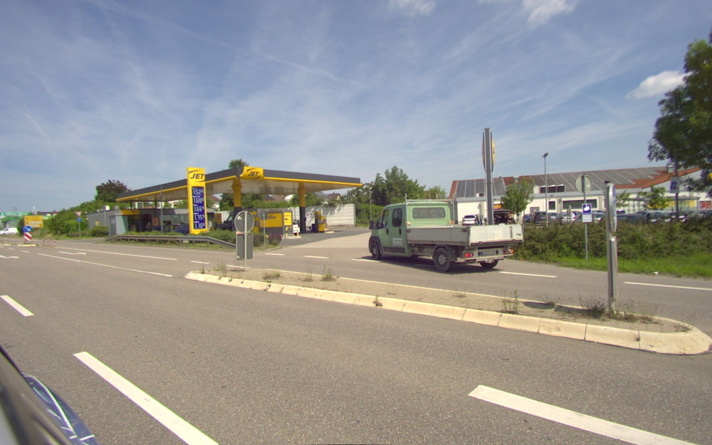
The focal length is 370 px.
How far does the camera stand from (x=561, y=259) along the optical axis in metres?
12.7

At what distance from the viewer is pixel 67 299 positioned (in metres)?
7.99

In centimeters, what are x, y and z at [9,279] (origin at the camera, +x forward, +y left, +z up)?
(1149, 1059, -176)

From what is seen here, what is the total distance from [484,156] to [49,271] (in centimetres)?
1951

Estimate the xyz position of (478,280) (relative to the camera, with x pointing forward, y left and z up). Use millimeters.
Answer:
(9210, -3184, -1437)

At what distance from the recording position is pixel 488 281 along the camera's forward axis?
9.21 metres

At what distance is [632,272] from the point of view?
10.3 m

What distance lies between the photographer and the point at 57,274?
12828 mm

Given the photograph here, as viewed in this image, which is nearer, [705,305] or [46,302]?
[705,305]

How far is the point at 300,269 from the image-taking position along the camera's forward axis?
488 inches

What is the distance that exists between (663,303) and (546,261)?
6854 millimetres

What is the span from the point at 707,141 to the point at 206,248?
2480 centimetres

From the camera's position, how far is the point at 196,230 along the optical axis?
30155mm

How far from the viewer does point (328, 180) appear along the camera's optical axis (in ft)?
128

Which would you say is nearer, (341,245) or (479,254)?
(479,254)

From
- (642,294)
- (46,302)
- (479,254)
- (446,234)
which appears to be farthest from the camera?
(446,234)

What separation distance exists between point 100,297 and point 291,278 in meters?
4.10

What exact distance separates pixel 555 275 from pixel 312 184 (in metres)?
29.2

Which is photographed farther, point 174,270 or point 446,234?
point 174,270

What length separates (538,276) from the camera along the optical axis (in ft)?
32.7

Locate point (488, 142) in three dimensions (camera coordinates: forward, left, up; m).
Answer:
(18.83, -7.06, 3.88)

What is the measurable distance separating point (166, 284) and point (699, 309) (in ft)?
35.6

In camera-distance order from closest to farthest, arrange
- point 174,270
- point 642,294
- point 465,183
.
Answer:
1. point 642,294
2. point 174,270
3. point 465,183
